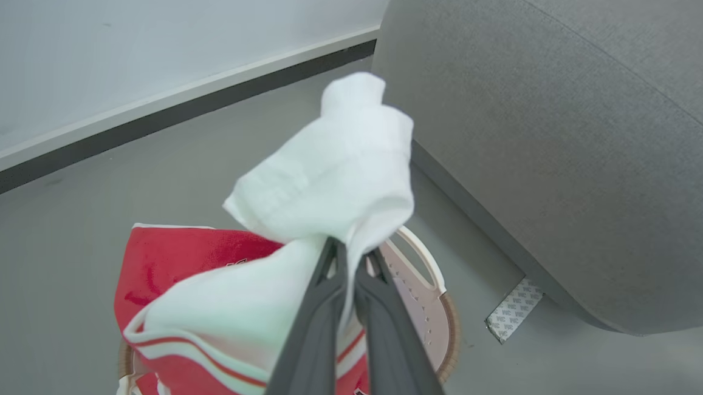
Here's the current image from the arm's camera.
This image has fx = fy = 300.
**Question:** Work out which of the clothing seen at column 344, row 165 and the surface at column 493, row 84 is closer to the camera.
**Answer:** The clothing seen at column 344, row 165

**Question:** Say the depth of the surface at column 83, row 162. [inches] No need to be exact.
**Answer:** 20in

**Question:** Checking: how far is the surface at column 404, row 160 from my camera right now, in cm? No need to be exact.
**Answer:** 11cm

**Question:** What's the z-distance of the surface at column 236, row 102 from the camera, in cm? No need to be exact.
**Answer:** 63cm

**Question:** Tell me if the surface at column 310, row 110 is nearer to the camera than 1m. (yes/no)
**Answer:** Yes

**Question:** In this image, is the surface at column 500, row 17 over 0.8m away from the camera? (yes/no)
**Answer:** No

